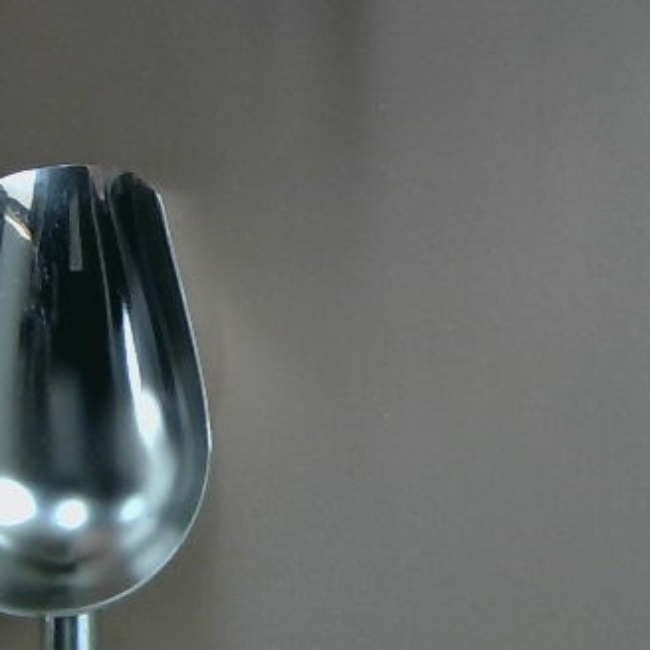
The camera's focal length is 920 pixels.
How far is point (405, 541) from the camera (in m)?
0.34
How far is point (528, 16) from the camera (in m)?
0.34
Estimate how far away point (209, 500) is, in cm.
33.7
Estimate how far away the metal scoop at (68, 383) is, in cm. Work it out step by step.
True size ≈ 14.9 cm
Edge pixels: (32, 615), (103, 169)
Size in the image = √((103 - 32)² + (615 - 169)²) = 452 px
Depth = focal length × true size / size in the image = 920 × 14.9 / 452 = 30.3 cm
